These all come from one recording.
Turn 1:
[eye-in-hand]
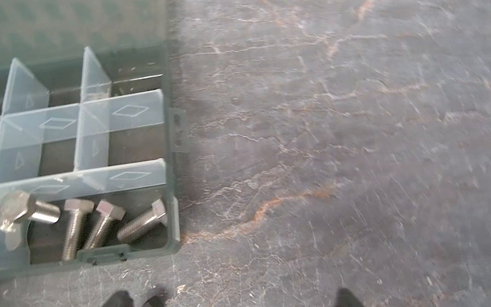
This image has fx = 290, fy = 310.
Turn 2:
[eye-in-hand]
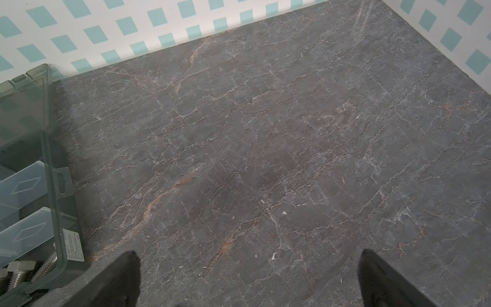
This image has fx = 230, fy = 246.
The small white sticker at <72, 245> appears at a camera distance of 26 centimeters.
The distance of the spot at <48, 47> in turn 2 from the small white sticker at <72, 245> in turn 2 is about 37 centimeters.
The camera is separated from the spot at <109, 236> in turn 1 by 26 centimeters.
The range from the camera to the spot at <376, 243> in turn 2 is 26 centimeters.
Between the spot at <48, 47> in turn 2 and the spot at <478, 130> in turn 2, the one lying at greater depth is the spot at <48, 47> in turn 2.
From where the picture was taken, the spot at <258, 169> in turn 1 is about 29 centimeters away.
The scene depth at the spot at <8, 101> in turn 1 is 26 centimeters.
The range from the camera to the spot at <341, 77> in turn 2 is 37 centimeters.
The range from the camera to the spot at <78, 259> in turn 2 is 26 centimeters.
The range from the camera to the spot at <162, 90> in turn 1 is 26 centimeters.
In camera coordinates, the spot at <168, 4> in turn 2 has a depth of 42 centimeters.
